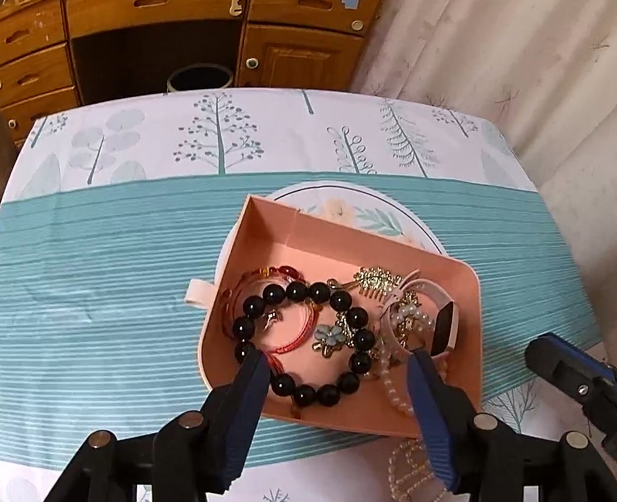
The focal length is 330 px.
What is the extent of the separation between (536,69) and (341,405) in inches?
21.83

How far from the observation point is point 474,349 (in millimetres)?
197

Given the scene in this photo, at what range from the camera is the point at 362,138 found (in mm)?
340

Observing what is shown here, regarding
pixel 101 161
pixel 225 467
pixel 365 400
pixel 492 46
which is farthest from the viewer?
pixel 492 46

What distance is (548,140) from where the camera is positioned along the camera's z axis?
1.283 feet

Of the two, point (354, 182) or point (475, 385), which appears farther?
point (354, 182)

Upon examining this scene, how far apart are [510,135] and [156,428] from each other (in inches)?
24.14

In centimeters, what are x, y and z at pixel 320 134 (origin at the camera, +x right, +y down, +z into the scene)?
(1.1, -12.2, 32.7)

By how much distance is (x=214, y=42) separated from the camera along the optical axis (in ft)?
2.42

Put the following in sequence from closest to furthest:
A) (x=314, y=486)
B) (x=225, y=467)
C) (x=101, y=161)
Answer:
1. (x=225, y=467)
2. (x=314, y=486)
3. (x=101, y=161)

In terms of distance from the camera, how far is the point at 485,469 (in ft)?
0.17

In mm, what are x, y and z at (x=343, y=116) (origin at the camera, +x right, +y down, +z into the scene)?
(37, -156, 352)

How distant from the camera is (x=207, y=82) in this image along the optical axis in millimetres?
1036

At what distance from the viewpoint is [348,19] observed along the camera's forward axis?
2.336 ft

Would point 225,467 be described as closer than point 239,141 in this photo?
Yes

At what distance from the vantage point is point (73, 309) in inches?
7.59

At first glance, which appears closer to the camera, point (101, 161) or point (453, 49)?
point (101, 161)

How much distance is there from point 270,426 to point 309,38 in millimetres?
903

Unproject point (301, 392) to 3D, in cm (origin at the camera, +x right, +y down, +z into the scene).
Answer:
(-0.5, 8.7, 18.7)

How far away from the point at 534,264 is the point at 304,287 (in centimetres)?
28.1

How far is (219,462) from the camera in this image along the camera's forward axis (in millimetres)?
63

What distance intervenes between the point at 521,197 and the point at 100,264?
478 millimetres

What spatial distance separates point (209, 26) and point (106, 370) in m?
0.85
